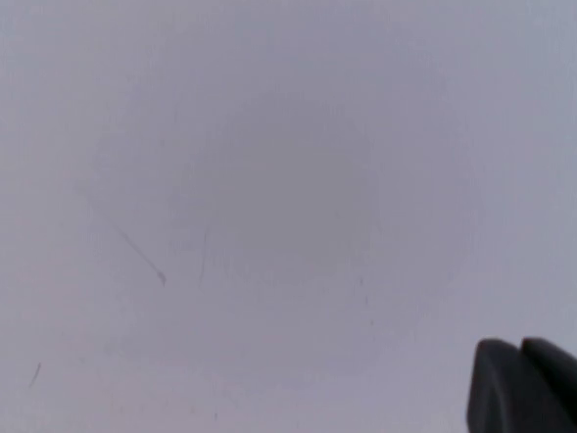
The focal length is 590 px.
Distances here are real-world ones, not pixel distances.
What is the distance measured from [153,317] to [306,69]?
0.23 meters

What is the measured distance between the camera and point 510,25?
44.0 cm

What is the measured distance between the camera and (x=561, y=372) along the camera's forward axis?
0.10 metres

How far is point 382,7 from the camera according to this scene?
440 mm

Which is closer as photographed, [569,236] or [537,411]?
[537,411]

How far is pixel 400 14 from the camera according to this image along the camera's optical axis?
44.0 centimetres

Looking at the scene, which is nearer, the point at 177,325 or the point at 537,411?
the point at 537,411

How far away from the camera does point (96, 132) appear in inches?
17.62

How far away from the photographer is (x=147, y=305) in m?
0.46

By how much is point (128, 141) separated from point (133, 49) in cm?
6.9

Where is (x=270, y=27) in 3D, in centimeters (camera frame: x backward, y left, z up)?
(-44.0, 1.3, 14.0)

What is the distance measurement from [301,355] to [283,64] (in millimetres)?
223

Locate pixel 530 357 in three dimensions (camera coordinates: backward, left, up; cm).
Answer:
(-10.6, -4.3, -2.5)

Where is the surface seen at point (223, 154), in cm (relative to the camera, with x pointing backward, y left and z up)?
(-44.8, 4.9, 4.8)

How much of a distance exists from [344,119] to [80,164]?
0.20 metres

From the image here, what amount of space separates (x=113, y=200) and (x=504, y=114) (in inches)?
11.89

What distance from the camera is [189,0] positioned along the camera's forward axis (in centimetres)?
43.9

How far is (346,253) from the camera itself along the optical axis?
453 mm

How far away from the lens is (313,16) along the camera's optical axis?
1.443ft

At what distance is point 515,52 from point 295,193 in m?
0.19

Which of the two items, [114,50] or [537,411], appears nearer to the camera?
[537,411]
